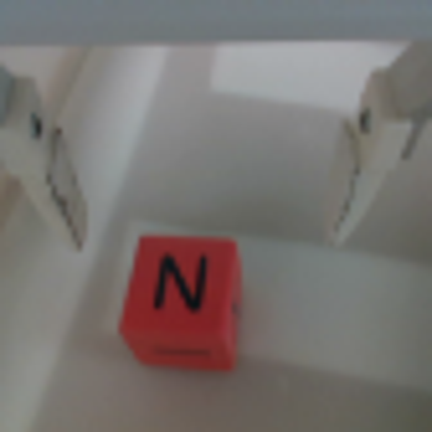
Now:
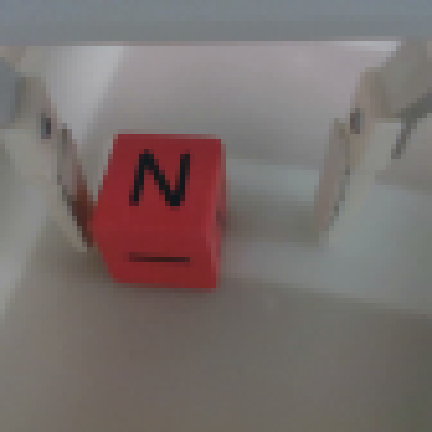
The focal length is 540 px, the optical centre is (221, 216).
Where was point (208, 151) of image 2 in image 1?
[222, 253]
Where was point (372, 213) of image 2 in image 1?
[376, 290]
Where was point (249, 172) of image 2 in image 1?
[261, 252]
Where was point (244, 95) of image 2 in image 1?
[254, 172]
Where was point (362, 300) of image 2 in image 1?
[368, 380]
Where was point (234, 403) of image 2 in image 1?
out of view
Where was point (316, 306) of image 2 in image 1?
[326, 386]
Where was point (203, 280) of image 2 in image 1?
[221, 366]
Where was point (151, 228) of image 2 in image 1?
[174, 332]
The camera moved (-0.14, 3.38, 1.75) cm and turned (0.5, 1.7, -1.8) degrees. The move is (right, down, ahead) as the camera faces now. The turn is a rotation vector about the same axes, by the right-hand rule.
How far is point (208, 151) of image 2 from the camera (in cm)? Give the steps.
In image 1: (222, 253)
Lens distortion: small
With the camera's turn undone = (222, 253) rotated by (-0.5, -1.7, 1.8) degrees = (205, 258)
Parallax in y = 258 - 151 = 107 px
Pixels from centre = 258 - 216 = 42 px
Depth = (focal length * move down - pixels from centre * move ahead) / parallax = (540 * 3.38 - 42 * 1.75) / 107 = (1825.2 - 73.5) / 107 = 1751.7 / 107 = 16.4 cm
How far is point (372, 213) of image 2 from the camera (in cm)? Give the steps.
In image 1: (376, 290)
Lens distortion: small
With the camera's turn undone = (376, 290) rotated by (-0.5, -1.7, 1.8) degrees = (357, 299)
Parallax in y = 299 - 213 = 86 px
Pixels from centre = 299 - 216 = 83 px
Depth = (focal length * move down - pixels from centre * move ahead) / parallax = (540 * 3.38 - 83 * 1.75) / 86 = (1825.2 - 145.25) / 86 = 1679.95 / 86 = 19.5 cm
